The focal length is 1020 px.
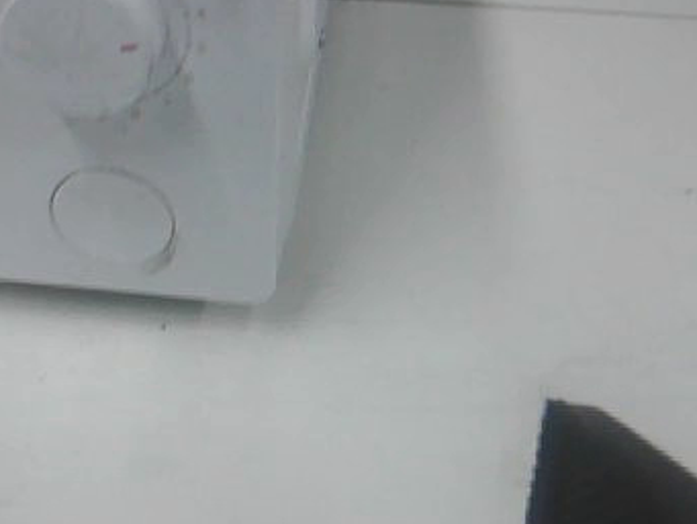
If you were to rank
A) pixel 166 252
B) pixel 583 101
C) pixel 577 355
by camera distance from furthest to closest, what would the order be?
pixel 583 101 > pixel 577 355 > pixel 166 252

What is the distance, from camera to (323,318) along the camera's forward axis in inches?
12.85

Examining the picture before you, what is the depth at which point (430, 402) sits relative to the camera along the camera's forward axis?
30.3 centimetres

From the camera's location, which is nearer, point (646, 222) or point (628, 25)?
point (646, 222)

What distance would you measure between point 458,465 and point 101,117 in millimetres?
135

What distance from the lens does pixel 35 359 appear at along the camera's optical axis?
0.30 m

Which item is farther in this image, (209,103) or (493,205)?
(493,205)

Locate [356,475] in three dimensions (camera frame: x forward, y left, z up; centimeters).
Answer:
(28.0, -0.2, -5.7)

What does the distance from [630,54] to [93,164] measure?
0.967ft

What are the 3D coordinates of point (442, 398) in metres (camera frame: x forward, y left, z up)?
(0.305, -0.027, -0.040)

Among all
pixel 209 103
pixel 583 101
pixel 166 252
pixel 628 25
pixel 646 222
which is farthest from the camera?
pixel 628 25

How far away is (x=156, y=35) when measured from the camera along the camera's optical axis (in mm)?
234

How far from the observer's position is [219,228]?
28.4 cm

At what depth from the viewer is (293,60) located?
280mm

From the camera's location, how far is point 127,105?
23.8 centimetres

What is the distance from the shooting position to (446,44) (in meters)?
0.48

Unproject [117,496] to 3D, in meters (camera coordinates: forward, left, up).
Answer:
(0.267, 0.061, -0.061)

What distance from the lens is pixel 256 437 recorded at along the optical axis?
0.29m

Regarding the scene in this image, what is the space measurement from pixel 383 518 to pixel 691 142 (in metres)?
0.23

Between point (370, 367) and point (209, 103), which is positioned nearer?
point (209, 103)

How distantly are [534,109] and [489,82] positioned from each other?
0.03 meters

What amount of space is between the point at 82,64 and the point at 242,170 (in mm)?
56
